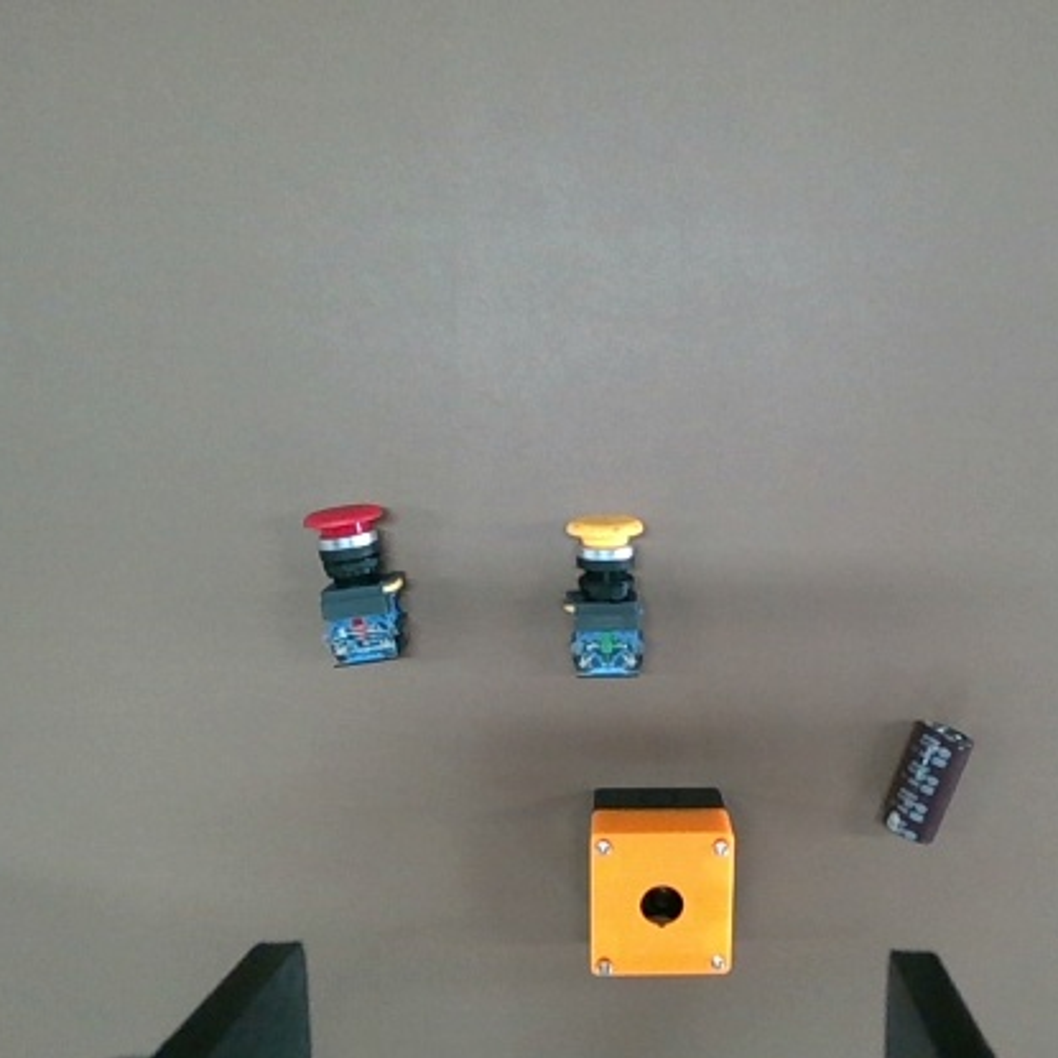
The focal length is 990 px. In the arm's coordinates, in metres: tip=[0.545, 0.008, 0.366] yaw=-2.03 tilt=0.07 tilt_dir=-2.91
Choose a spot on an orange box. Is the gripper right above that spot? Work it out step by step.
Orange box: at (661, 880)
Spot straight below the gripper: (614, 621)
Gap right in the image: about 0.021 m
Gap up in the image: about -0.127 m
Image right, in the arm's axes = (cos(yaw), sin(yaw)) = (cos(-2.03), sin(-2.03)) = (-0.443, -0.896)
Image up, in the arm's axes = (-sin(yaw), cos(yaw)) = (0.896, -0.443)
Move = gap right * image right + gap up * image up = 0.021 * (-0.443, -0.896) + (-0.127) * (0.896, -0.443) = (-0.123, 0.037) m
New position = tip + move = (0.545, 0.008) + (-0.123, 0.037) = (0.422, 0.045) m
Distance to move = sqrt((-0.123)^2 + 0.037^2) = 0.128 m
Lined up (within 0.02 m)? 0.128 >= 0.02, so no
